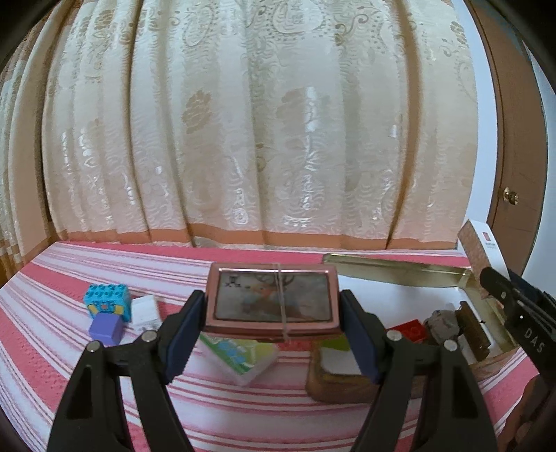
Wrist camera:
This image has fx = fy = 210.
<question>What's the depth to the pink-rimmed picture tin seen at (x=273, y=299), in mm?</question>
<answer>The depth is 105 mm.</answer>
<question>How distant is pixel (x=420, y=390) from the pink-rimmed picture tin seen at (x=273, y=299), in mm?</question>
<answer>It comes to 178 mm.</answer>
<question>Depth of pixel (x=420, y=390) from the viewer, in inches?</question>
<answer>4.8 in or so.</answer>
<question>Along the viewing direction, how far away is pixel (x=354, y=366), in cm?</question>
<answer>17.7 cm.</answer>
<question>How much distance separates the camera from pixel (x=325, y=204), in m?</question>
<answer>0.383 m or so.</answer>
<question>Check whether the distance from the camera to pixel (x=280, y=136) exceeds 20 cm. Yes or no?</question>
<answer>yes</answer>
